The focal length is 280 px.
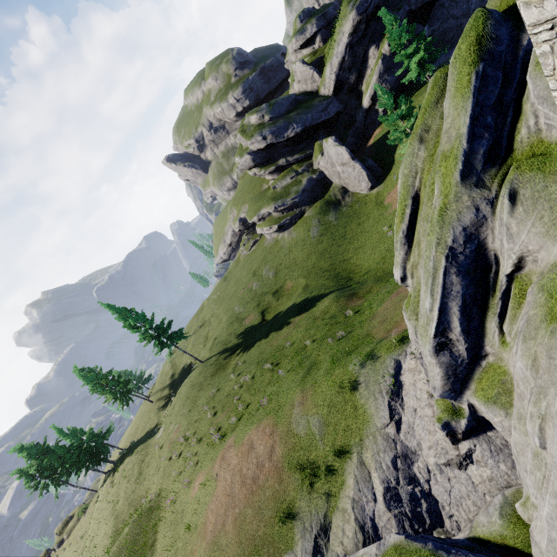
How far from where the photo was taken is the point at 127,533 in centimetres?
2420

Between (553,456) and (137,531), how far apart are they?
102 ft

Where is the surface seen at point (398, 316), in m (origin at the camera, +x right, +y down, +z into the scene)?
(7.51, 2.37, 17.47)

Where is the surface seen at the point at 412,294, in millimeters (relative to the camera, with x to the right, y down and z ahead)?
(4794, 574, 9930)

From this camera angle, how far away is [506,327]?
308 inches

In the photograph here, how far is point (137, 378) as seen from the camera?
64000 mm

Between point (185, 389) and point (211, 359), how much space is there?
16.3 feet

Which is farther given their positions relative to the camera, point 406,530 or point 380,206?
point 380,206

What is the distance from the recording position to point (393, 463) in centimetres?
1221

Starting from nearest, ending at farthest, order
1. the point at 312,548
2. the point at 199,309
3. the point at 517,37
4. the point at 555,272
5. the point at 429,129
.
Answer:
the point at 555,272 < the point at 517,37 < the point at 429,129 < the point at 312,548 < the point at 199,309

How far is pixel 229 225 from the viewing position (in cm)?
6197

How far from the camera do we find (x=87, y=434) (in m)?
41.0

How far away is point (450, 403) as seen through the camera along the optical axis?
9.95 m

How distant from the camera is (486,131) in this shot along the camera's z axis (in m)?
7.01

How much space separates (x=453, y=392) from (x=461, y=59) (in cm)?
987

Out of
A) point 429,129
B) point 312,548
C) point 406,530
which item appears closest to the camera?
point 429,129

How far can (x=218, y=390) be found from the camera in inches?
1221

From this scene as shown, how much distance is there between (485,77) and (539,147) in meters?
2.17

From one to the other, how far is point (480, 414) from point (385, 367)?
466 centimetres

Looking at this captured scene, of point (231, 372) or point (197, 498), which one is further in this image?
point (231, 372)

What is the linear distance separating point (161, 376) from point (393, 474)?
51070 mm

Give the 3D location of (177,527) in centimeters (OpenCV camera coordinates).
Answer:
(-751, 1863, 2081)

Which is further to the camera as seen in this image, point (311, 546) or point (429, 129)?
point (311, 546)
